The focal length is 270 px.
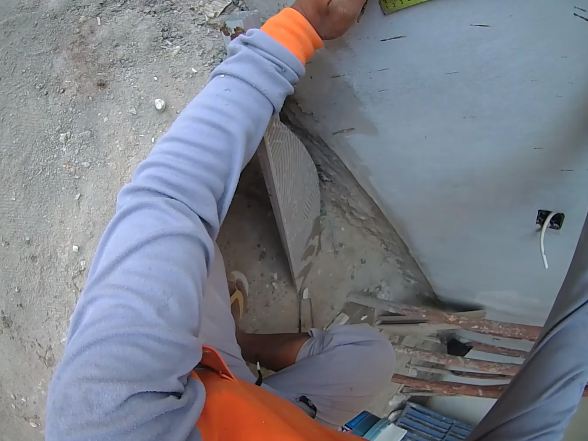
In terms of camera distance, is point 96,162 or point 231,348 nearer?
point 96,162

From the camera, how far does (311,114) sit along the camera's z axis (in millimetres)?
481

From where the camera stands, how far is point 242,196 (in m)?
0.718

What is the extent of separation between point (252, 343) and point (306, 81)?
22.33 inches

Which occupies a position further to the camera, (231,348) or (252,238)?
(252,238)

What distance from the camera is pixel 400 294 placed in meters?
1.460

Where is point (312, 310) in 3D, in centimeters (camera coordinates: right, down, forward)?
(7.7, 34.0, 98.3)

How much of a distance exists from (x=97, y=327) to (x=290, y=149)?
383 mm

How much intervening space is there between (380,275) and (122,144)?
127.3 cm

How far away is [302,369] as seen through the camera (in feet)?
1.559

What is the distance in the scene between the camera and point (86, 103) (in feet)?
0.626

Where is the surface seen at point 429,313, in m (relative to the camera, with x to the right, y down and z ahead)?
(0.508, 0.336, 0.851)

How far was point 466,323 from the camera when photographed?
0.742m

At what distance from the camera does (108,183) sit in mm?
223

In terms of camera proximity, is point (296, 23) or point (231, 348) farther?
point (231, 348)

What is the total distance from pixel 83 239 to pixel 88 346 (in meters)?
0.144

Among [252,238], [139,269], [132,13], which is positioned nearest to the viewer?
[139,269]

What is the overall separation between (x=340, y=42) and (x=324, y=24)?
12.2 cm

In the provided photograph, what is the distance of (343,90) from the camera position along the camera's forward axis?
1.262 feet

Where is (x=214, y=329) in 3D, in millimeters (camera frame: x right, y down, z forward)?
(-121, 172, 382)

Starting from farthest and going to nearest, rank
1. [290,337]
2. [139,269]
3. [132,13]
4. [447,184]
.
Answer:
1. [290,337]
2. [447,184]
3. [132,13]
4. [139,269]

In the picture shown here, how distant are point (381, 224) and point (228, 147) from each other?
73.7cm

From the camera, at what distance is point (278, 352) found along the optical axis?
53.9cm
